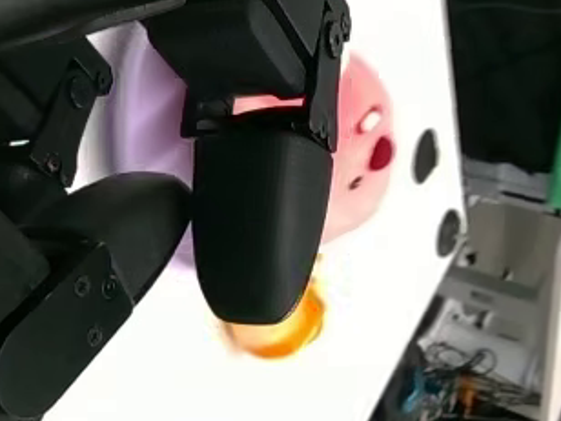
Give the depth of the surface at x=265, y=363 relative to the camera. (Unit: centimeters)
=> 56.8 centimeters
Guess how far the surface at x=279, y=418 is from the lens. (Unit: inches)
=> 24.1 inches
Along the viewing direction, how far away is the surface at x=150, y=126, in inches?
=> 14.9 inches
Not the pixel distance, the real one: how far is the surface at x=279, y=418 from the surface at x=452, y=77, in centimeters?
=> 62.1 centimeters
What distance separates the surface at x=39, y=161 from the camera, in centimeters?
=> 12.1 centimeters
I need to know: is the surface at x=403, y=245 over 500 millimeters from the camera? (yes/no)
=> yes
